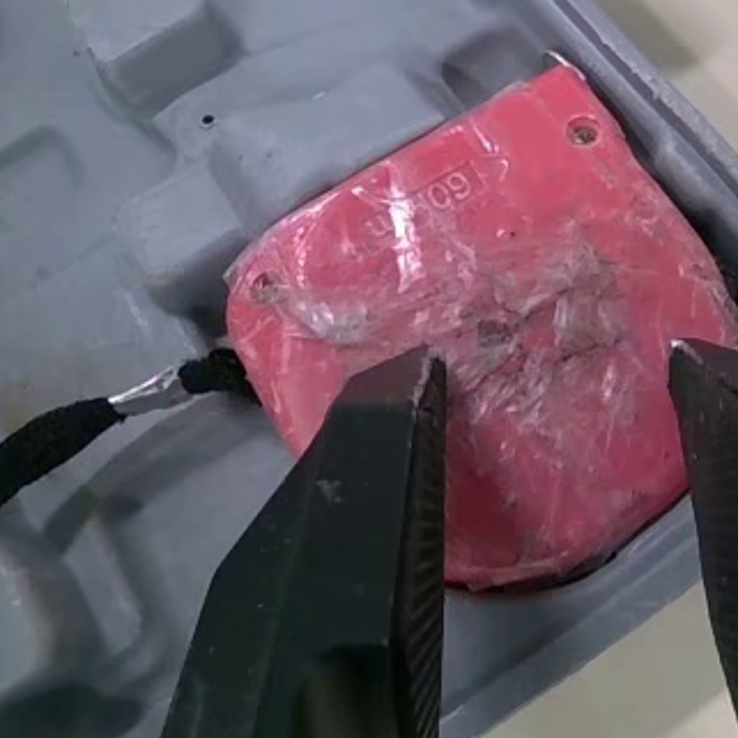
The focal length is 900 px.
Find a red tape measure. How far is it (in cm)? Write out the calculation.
Pixel: (504, 267)
Opposite edges: (386, 159), (615, 546)
Size in the image = sqrt((615 - 386)**2 + (546 - 159)**2) = 450 px
Physical size ~ 5.6 cm
Distance from the camera = focal length * physical size / size in the image = 900 * 5.6 / 450 = 11.2 cm
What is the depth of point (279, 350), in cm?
11.0
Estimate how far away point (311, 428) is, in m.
0.106
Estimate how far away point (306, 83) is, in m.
0.134
